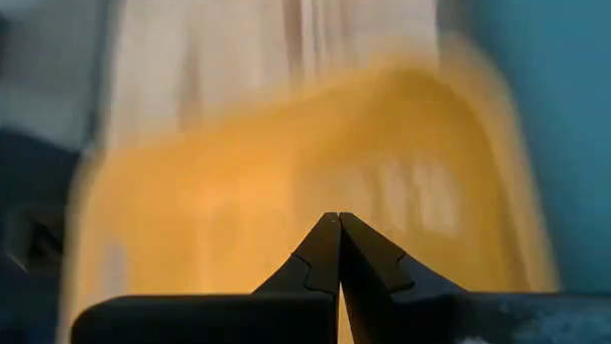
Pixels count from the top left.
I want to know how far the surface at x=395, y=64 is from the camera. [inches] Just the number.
7

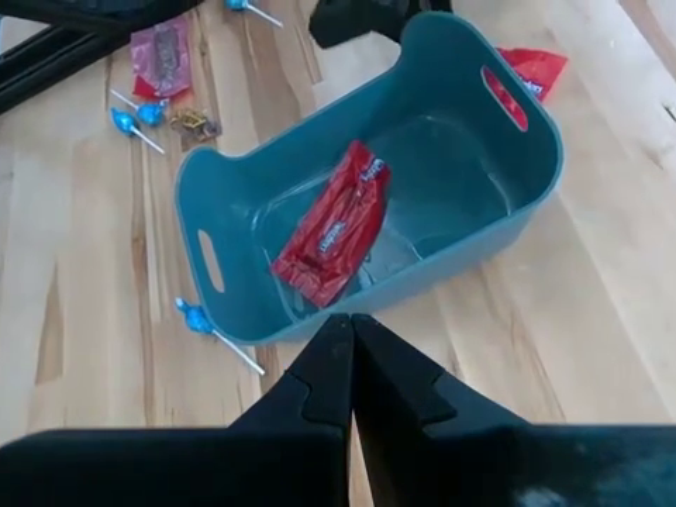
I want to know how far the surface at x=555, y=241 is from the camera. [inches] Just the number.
11

